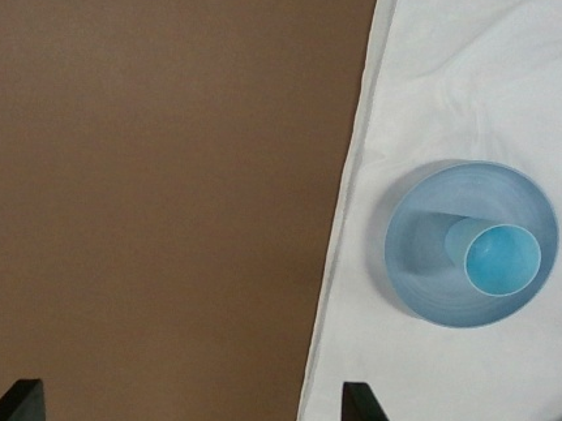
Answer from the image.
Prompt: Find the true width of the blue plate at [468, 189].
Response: 19.7cm

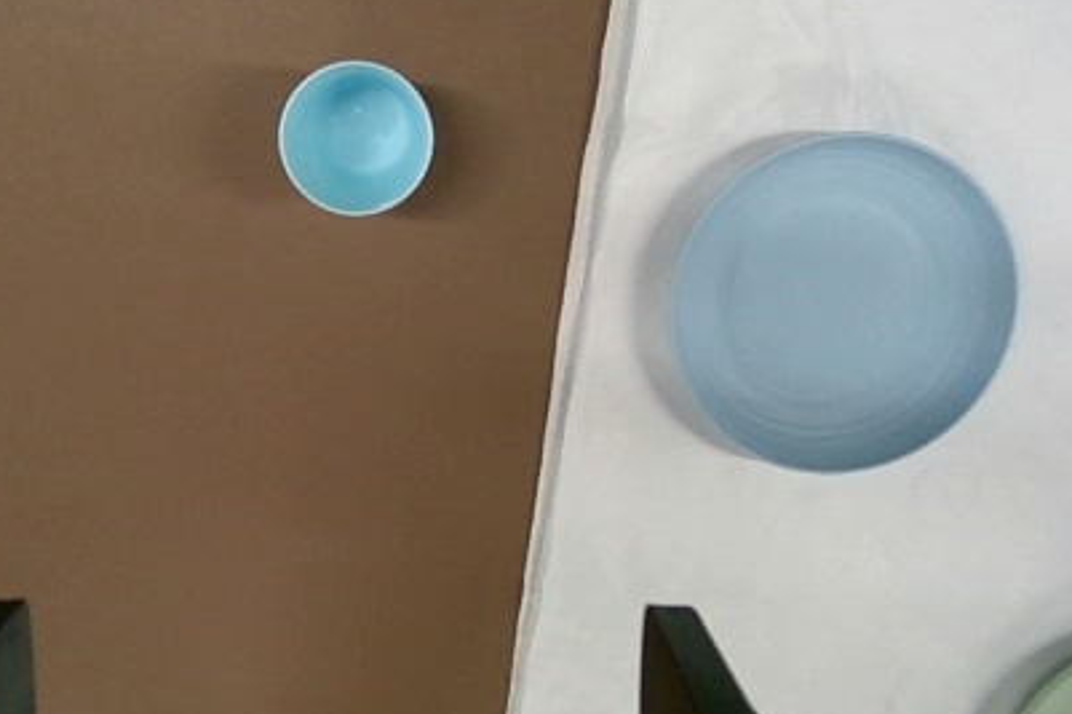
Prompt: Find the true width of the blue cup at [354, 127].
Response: 8.3cm

